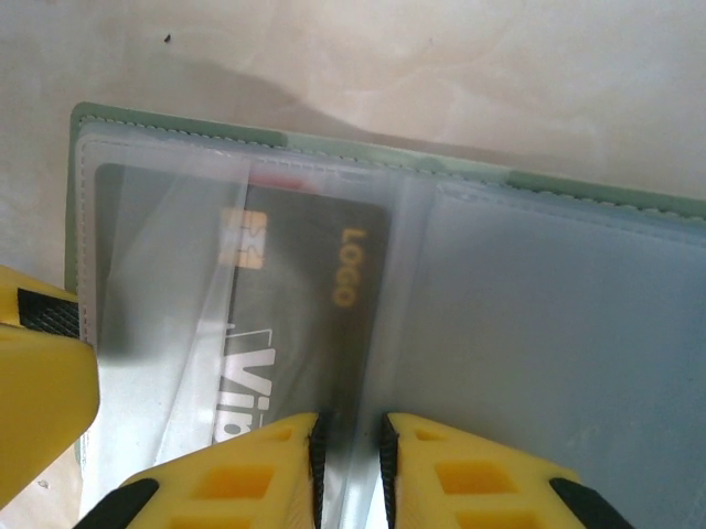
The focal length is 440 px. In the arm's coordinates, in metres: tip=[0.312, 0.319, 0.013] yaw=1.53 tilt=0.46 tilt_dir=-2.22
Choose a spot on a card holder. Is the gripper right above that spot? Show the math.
Card holder: at (551, 332)
Going straight down, the gripper lands at: (356, 432)
Offset right in the picture ≈ 0.037 m
Offset up in the picture ≈ 0.027 m
Picture right, in the arm's axes = (cos(yaw), sin(yaw)) = (cos(1.53), sin(1.53)) = (0.041, 0.999)
Picture up, in the arm's axes = (-sin(yaw), cos(yaw)) = (-0.999, 0.041)
Move = offset right × picture right + offset up × picture up = 0.037 × (0.041, 0.999) + 0.027 × (-0.999, 0.041) = (-0.025, 0.038) m
New position = tip + move = (0.312, 0.319) + (-0.025, 0.038) = (0.287, 0.357) m
Length of the move = √((-0.025)² + 0.038²) = 0.045 m
Lined up (within 0.02 m)? 0.045 ≥ 0.02, so no
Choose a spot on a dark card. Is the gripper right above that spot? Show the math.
Dark card: at (320, 310)
Going straight down, the gripper lands at: (356, 432)
Offset right in the picture ≈ -0.007 m
Offset up in the picture ≈ 0.027 m
Picture right, in the arm's axes = (cos(yaw), sin(yaw)) = (cos(1.53), sin(1.53)) = (0.041, 0.999)
Picture up, in the arm's axes = (-sin(yaw), cos(yaw)) = (-0.999, 0.041)
Move = offset right × picture right + offset up × picture up = -0.007 × (0.041, 0.999) + 0.027 × (-0.999, 0.041) = (-0.027, -0.006) m
New position = tip + move = (0.312, 0.319) + (-0.027, -0.006) = (0.285, 0.313) m
Length of the move = √((-0.027)² + (-0.006)²) = 0.028 m
Lined up (within 0.02 m)? 0.028 ≥ 0.02, so no
